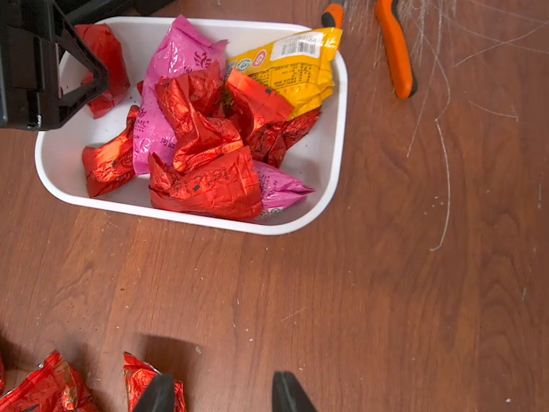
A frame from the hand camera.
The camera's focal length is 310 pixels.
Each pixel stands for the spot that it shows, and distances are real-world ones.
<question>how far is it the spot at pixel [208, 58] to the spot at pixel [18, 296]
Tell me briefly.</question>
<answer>About 10.6 in.</answer>
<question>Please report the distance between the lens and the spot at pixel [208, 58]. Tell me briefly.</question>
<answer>Its depth is about 10.3 in.</answer>
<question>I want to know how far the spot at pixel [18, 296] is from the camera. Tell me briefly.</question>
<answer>10.2 in or so.</answer>
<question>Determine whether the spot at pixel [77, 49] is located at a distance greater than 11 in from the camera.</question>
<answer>No</answer>
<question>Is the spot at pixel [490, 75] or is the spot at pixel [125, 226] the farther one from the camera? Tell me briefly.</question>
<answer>It's the spot at pixel [490, 75].</answer>
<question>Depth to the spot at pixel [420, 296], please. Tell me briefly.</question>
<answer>10.8 in.</answer>
